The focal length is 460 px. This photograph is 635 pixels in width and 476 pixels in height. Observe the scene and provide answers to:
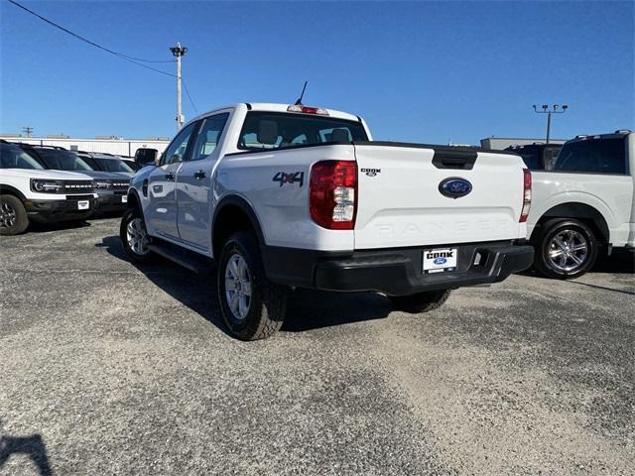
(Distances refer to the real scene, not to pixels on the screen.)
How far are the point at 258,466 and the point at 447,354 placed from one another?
184cm

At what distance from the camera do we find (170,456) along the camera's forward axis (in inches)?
86.4

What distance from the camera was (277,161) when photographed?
3.11m

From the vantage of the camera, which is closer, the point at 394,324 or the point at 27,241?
the point at 394,324

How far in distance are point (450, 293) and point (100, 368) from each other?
354 cm

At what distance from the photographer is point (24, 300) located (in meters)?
4.60

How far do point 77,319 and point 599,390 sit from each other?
4.07m

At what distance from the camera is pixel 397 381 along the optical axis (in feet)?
9.91

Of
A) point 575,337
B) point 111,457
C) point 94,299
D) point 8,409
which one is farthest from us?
point 94,299

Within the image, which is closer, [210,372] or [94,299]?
[210,372]

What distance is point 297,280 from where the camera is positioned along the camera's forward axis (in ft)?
9.66

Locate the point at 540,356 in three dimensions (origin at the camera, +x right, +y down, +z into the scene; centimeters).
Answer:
(168, 89, 350)

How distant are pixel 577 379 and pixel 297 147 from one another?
2442mm

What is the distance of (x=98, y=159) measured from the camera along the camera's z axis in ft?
43.5

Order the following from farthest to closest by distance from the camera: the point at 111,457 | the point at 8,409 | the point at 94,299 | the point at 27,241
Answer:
1. the point at 27,241
2. the point at 94,299
3. the point at 8,409
4. the point at 111,457

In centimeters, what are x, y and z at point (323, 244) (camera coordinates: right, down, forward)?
(4, 4, 276)

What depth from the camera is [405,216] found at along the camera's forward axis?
2979 mm

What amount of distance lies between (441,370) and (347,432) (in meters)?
1.05

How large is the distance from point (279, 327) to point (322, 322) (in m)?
0.72

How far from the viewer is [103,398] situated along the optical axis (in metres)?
2.72

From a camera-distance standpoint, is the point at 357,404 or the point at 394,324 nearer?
the point at 357,404

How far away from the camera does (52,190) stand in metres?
8.77

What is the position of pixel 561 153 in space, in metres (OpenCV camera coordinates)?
(3.65, -1.27, 6.95)
